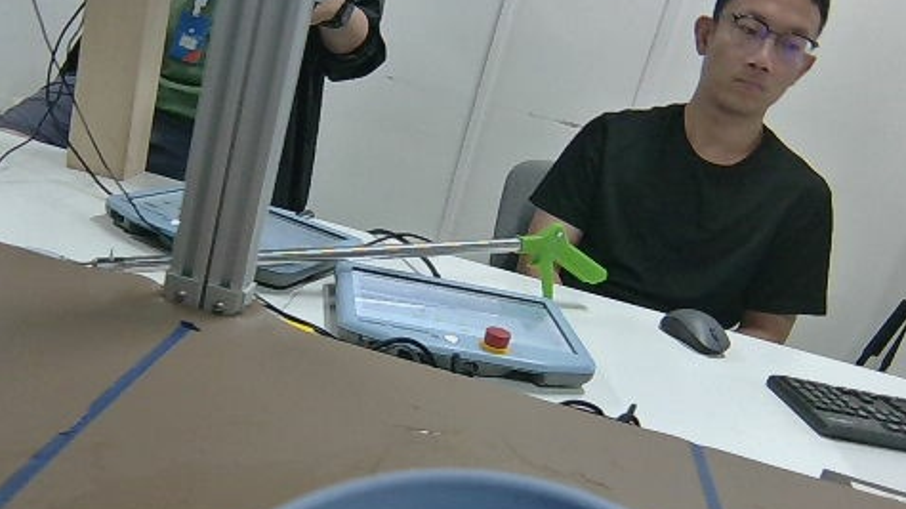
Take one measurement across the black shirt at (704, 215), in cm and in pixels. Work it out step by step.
Actual size: about 48.9 cm
Edge pixels: (546, 176), (829, 247)
Size in pixels = sqrt((829 - 546)^2 + (247 - 176)^2) = 292 px
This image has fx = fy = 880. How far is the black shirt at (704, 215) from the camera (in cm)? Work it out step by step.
Distance from the camera = focal length * actual size / size in pixels = 880 * 48.9 / 292 = 147.4 cm
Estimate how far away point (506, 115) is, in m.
2.533
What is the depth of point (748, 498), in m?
0.626
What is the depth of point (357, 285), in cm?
107.4
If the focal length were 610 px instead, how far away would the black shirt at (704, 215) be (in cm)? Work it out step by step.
Distance from the camera = focal length * actual size / size in pixels = 610 * 48.9 / 292 = 102.2 cm
